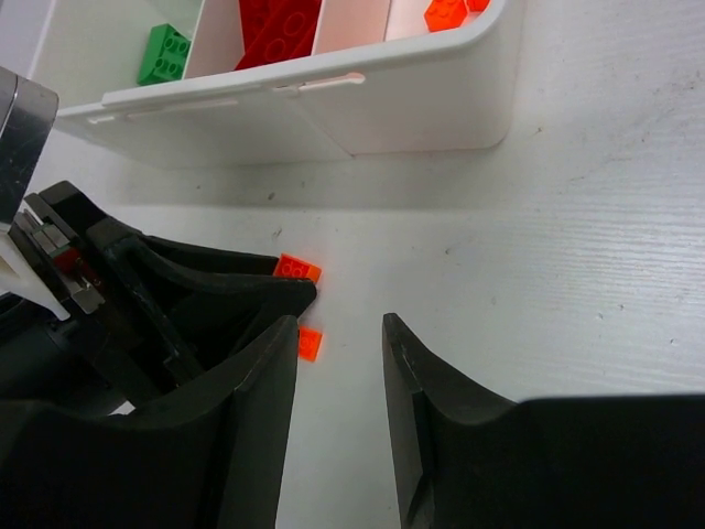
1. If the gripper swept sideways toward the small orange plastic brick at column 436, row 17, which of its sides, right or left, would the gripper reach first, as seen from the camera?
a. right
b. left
b. left
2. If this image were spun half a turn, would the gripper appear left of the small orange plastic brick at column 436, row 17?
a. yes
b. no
b. no
